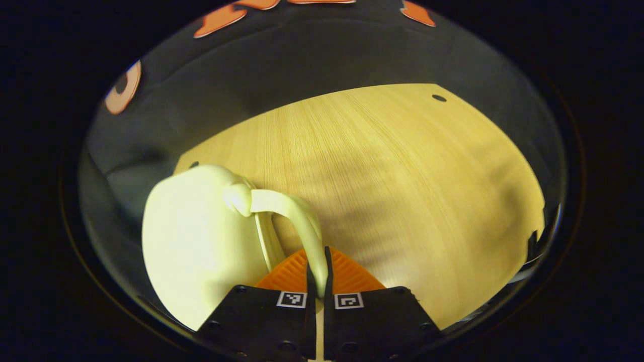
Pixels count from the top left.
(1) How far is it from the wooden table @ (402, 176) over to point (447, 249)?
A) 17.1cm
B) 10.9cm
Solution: A) 17.1cm
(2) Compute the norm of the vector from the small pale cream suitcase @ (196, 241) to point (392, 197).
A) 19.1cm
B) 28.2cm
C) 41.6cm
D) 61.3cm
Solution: B) 28.2cm
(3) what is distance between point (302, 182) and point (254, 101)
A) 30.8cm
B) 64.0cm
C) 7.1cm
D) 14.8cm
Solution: A) 30.8cm
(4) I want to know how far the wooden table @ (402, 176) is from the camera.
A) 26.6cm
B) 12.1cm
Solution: A) 26.6cm
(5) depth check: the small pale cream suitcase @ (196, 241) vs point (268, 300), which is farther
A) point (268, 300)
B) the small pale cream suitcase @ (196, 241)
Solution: B) the small pale cream suitcase @ (196, 241)
